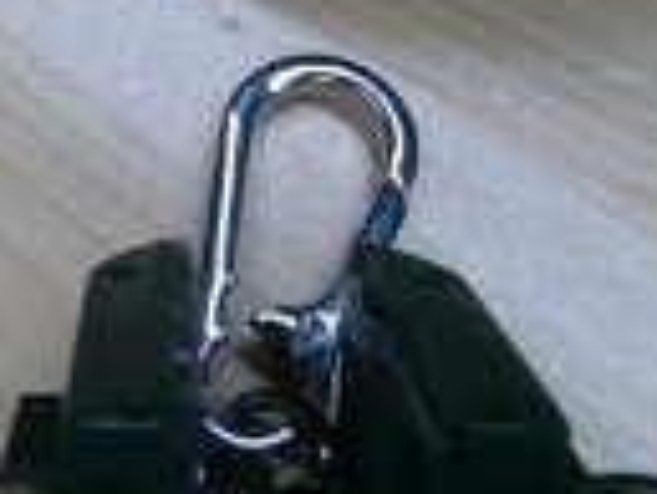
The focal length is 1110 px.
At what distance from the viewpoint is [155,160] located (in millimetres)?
125

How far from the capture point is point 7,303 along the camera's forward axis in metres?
0.118

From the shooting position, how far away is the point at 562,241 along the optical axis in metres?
0.130

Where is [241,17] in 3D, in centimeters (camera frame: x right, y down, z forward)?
(-1.1, -2.7, 13.2)

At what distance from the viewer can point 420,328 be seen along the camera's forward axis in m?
0.087

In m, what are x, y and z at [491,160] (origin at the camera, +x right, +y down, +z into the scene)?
(0.018, -0.010, 0.131)

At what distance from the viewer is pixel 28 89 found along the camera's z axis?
4.92 inches

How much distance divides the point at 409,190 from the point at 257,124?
0.062 ft

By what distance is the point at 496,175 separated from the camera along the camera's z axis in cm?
13.1

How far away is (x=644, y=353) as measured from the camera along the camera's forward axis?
0.127 meters

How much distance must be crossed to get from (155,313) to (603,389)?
0.192 ft

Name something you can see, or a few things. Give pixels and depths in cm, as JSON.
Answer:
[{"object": "clip", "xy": [318, 185], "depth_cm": 12.7}]

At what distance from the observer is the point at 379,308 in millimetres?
92
